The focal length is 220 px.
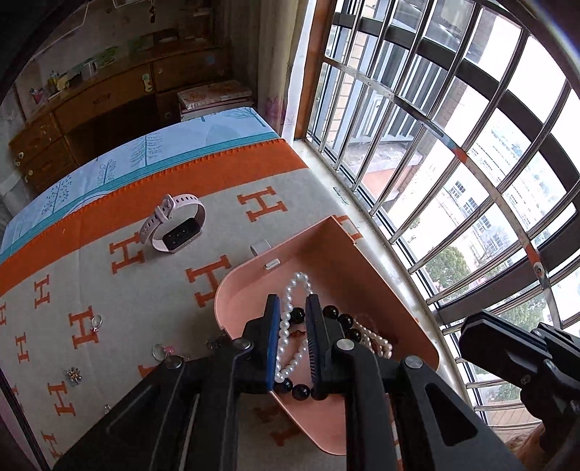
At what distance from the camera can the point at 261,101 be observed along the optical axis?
0.585 metres

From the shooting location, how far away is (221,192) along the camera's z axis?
0.861ft

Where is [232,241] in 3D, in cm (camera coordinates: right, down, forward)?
(-5.9, -0.4, 23.1)

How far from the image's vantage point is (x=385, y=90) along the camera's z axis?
17.67 inches

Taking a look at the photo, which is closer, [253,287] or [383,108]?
[253,287]

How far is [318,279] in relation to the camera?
220 millimetres

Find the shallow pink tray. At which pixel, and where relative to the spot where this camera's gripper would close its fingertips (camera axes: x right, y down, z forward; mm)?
(366, 268), offset (70, -14, 60)

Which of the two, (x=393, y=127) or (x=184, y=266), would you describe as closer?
(x=184, y=266)

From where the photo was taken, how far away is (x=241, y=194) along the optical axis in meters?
0.264

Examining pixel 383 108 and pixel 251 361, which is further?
pixel 383 108

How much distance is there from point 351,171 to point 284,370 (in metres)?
0.760

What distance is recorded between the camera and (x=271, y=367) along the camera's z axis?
0.237 ft

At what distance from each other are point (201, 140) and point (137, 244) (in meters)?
0.201

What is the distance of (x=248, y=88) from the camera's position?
2.154 feet

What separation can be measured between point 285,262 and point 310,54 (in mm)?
779

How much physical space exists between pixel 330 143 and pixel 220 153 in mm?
635

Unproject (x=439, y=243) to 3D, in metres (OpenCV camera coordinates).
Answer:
(0.403, -0.007, 0.497)

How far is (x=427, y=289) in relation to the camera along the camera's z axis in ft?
1.945
